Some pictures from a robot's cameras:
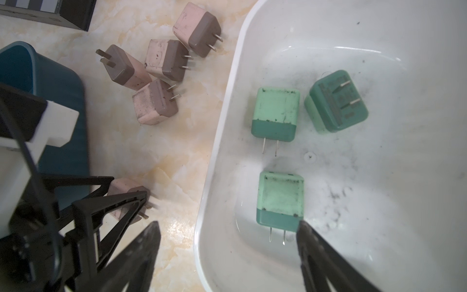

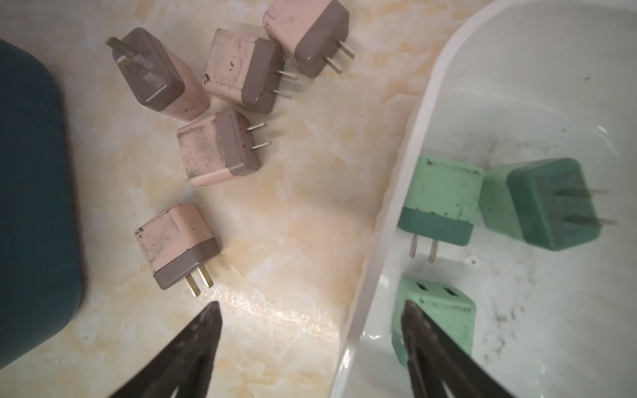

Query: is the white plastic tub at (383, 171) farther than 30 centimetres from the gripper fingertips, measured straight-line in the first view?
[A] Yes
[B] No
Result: B
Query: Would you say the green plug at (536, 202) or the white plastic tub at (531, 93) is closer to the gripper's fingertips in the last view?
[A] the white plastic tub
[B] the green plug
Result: B
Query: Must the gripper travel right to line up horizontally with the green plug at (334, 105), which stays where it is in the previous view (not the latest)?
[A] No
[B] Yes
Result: B
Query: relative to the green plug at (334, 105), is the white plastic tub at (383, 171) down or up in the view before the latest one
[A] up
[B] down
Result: B
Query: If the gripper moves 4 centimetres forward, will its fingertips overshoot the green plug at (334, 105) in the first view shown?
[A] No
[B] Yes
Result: A
